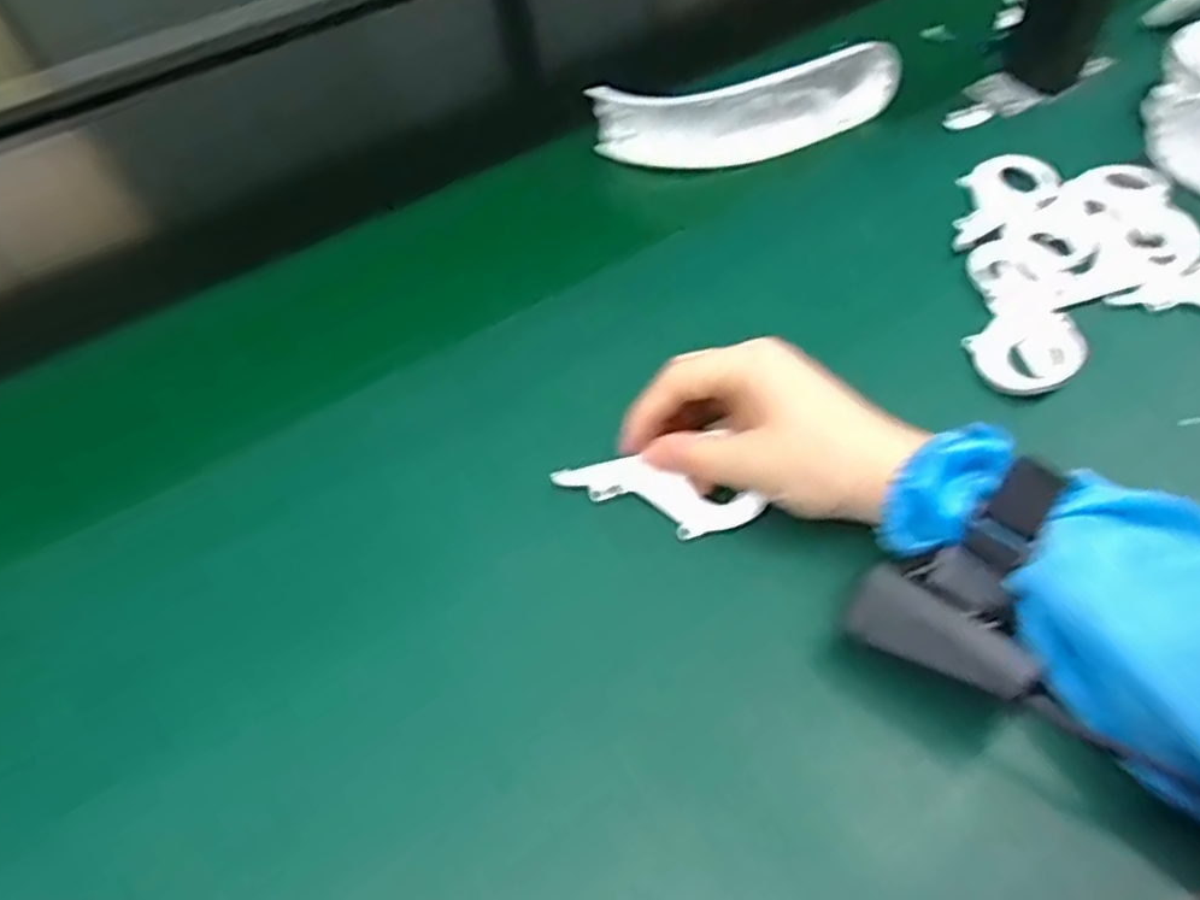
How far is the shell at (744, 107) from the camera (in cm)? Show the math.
Edge pixels: (597, 135), (900, 86)
True size: about 20.1 cm
Size in the image = sqrt((900 - 597)^2 + (135 - 86)^2) = 307 px
Focal length: about 810 px
Depth = focal length * true size / size in the image = 810 * 20.1 / 307 = 53.0 cm
